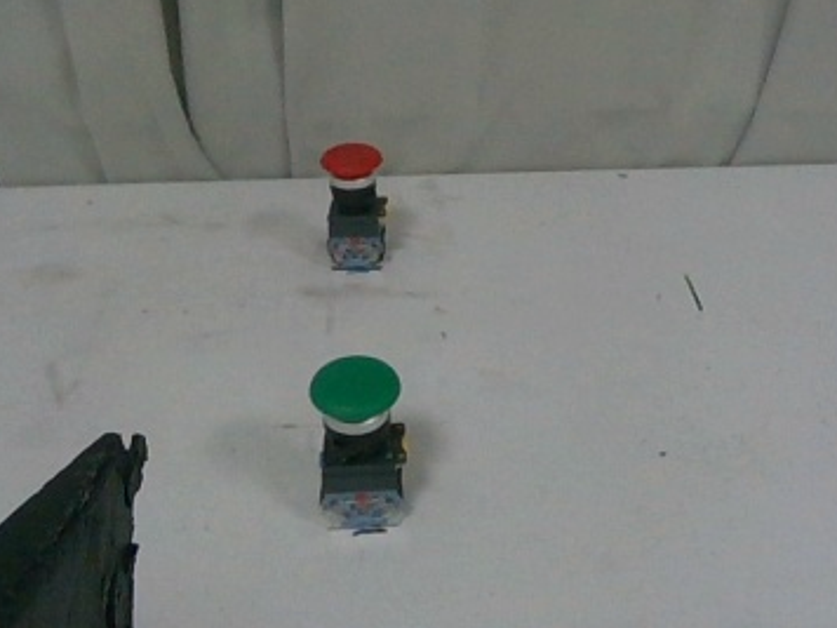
1. What lateral correction lines the TCP up with the green button? A rough figure will do.
31 millimeters to the left
2. If the end effector travels 510 millimeters straight along where it's pointed, does it stop short of the green button? True or false?
false
